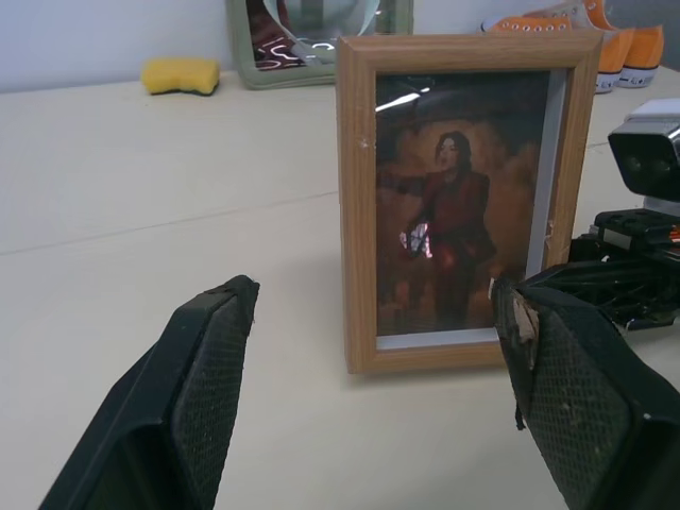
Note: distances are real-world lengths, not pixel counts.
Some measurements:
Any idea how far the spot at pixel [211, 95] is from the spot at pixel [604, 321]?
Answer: 60.9 cm.
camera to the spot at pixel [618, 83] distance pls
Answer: 61.3 cm.
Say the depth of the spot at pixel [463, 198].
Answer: 20.3 cm.
